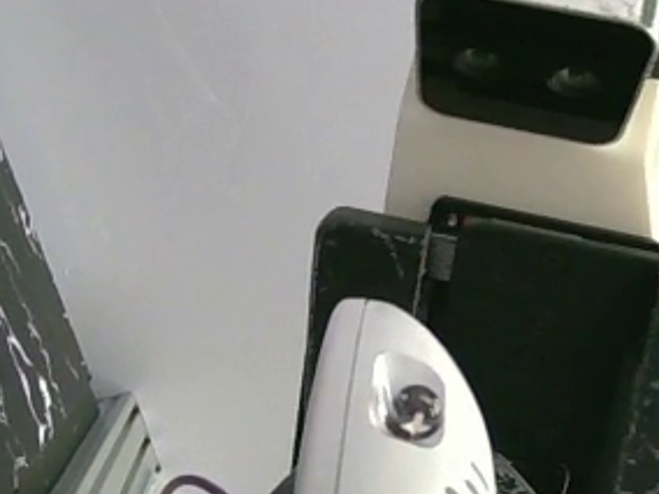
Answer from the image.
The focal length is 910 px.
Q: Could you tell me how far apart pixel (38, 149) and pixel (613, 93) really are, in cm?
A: 62.1 cm
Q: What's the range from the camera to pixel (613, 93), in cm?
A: 17.1 cm
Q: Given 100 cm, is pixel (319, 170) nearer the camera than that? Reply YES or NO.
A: YES
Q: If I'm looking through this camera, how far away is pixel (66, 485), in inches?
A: 23.9 in
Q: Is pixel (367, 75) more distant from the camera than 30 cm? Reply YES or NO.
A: YES
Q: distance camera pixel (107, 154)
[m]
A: 0.741 m
